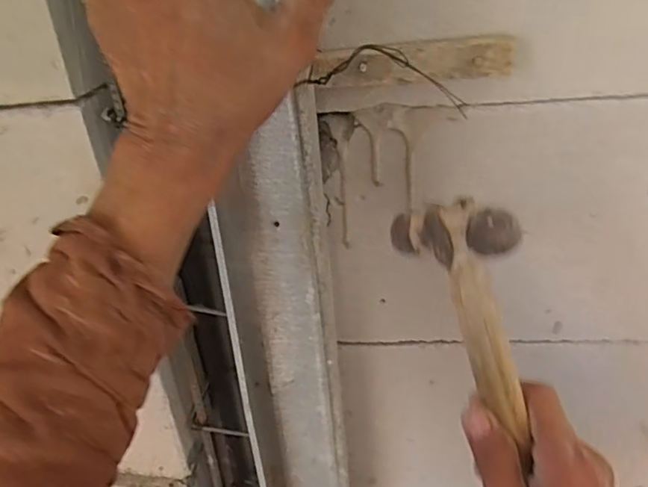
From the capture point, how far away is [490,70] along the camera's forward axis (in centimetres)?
34.8

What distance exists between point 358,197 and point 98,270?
22.0cm

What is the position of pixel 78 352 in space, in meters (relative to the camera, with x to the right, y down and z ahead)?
(-0.103, 0.046, 0.235)

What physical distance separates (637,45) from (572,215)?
4.70 inches

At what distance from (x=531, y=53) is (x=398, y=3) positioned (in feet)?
0.301

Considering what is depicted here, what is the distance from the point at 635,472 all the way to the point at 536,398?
1.039ft

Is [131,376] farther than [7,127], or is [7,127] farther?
[7,127]

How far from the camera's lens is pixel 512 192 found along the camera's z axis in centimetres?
40.1

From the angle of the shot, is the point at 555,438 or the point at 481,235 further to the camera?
the point at 555,438

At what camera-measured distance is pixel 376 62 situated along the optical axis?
35.5 centimetres

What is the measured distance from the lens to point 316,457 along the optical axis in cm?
53.0

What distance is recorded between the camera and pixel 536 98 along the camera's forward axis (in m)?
0.371

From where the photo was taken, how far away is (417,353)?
0.481 meters

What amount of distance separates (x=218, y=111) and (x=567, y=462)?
241mm

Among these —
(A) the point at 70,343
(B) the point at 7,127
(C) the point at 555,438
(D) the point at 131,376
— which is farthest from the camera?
(B) the point at 7,127

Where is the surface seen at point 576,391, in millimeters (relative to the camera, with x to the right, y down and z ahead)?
(222, 130, 491)

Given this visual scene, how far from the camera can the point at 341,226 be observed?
429 mm

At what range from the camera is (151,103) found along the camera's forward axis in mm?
251

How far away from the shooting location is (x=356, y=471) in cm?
56.1

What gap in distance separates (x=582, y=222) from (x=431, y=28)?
179 millimetres

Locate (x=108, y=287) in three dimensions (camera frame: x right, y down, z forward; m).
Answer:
(-0.093, 0.019, 0.242)

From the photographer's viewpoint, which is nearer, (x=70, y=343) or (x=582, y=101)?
(x=70, y=343)

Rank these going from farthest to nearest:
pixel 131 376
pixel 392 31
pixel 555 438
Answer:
1. pixel 392 31
2. pixel 555 438
3. pixel 131 376
